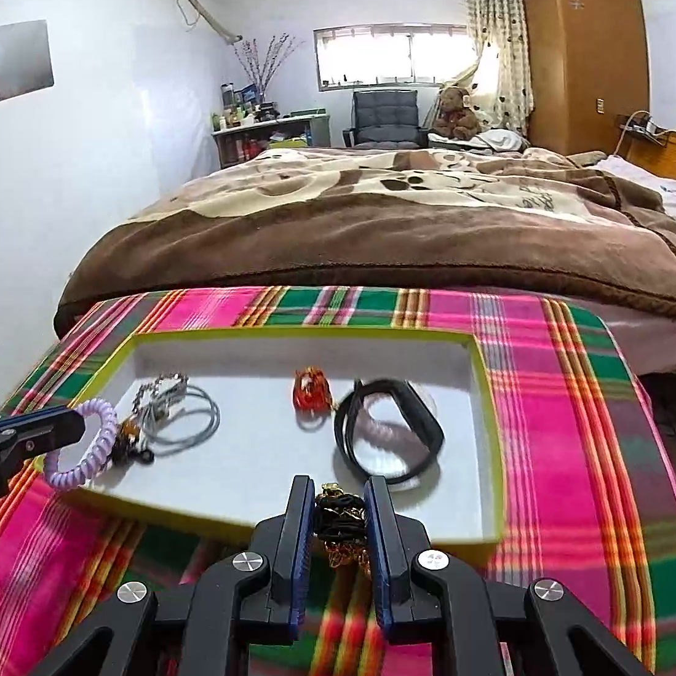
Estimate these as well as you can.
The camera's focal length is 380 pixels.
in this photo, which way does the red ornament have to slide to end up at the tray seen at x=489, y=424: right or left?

right

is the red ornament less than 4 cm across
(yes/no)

yes

